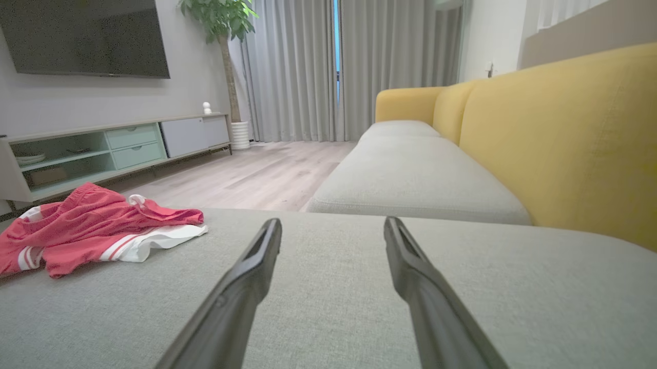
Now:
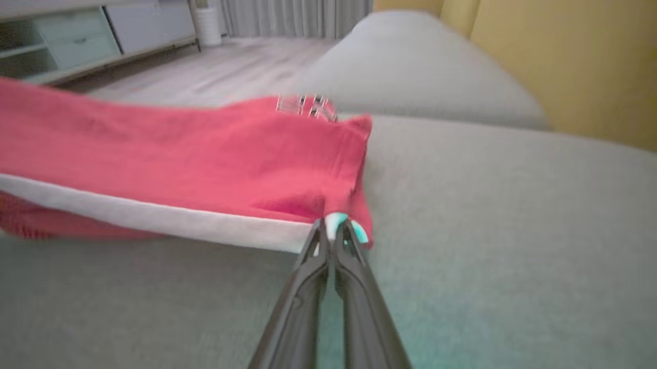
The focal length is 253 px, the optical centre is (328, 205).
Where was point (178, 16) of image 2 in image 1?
[217, 128]
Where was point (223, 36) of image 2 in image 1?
[250, 141]
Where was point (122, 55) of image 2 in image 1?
[168, 158]
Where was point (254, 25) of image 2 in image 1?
[276, 133]
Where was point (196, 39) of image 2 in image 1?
[229, 144]
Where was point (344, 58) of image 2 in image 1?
[358, 168]
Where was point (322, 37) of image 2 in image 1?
[333, 141]
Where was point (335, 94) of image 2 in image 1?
[353, 197]
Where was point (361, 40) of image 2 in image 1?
[369, 151]
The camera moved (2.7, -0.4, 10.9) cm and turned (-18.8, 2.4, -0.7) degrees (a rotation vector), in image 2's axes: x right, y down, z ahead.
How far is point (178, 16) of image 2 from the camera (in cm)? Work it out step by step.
In image 1: (217, 128)
Lens distortion: small
With the camera's turn undone = (217, 128) rotated by (18.8, -2.4, 0.7) degrees = (184, 18)
Parallax in x = 184 − 178 = 6 px, too small to triangulate
Estimated depth ≈ 225.8 cm
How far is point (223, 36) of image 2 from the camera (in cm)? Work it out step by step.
In image 1: (250, 141)
Lens distortion: small
With the camera's turn undone = (250, 141) rotated by (18.8, -2.4, 0.7) degrees = (226, 37)
Parallax in x = 226 − 223 = 3 px, too small to triangulate
Estimated depth ≈ 339.5 cm
